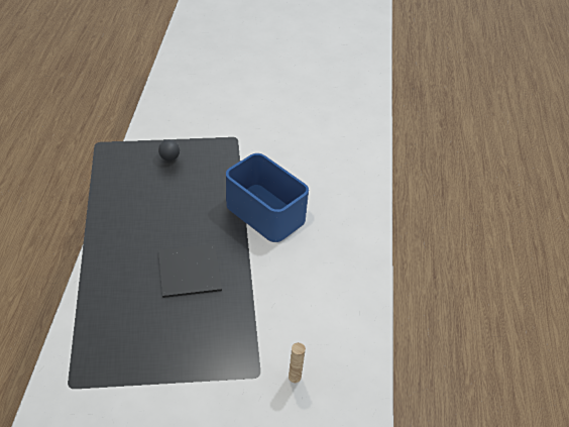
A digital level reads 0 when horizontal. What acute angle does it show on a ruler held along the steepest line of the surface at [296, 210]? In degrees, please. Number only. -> 90
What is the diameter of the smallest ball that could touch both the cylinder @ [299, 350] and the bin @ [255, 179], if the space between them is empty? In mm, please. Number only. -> 246
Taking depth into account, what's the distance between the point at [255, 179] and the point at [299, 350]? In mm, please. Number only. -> 401
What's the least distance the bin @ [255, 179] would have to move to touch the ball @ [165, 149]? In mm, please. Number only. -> 136
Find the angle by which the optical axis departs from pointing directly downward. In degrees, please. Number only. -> 43
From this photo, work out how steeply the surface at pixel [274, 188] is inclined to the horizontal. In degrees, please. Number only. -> 89
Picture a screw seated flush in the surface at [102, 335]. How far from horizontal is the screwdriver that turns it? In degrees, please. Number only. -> 90
